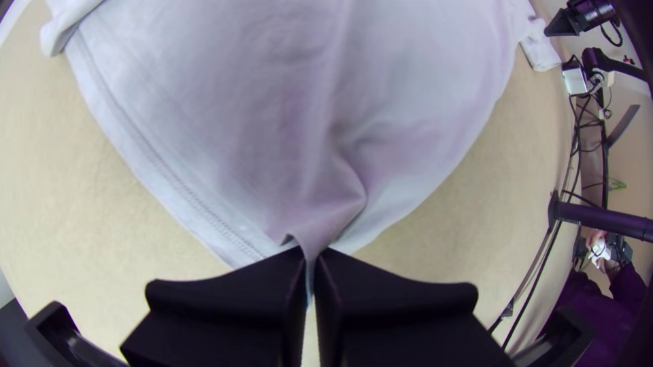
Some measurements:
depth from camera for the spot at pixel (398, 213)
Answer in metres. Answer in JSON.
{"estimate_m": 0.14}
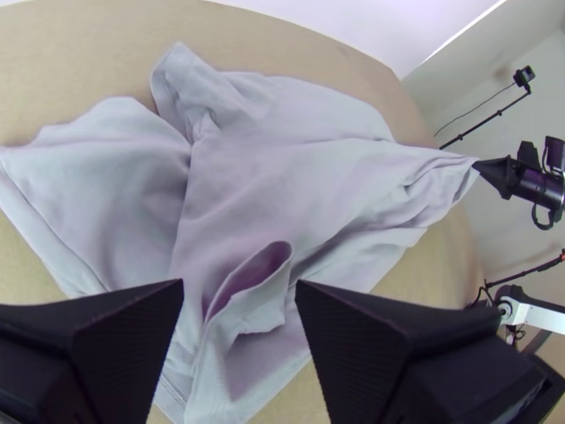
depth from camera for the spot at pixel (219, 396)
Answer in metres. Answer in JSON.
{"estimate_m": 0.14}
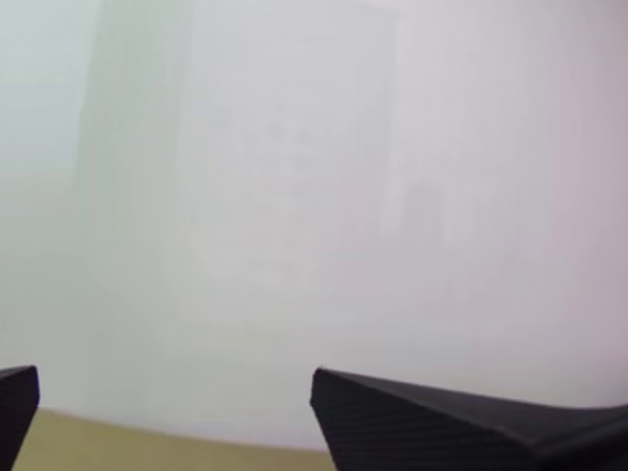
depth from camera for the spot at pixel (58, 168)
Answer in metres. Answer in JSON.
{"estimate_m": 0.50}
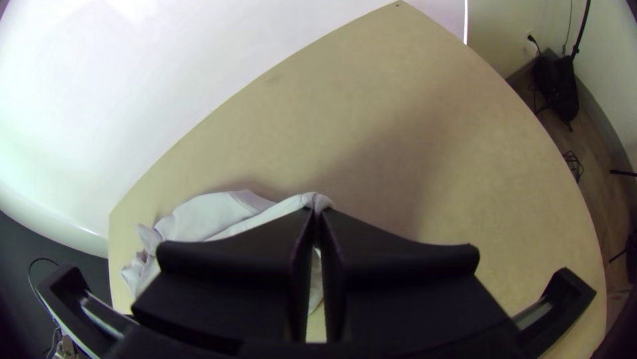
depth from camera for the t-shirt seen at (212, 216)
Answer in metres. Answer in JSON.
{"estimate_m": 0.30}
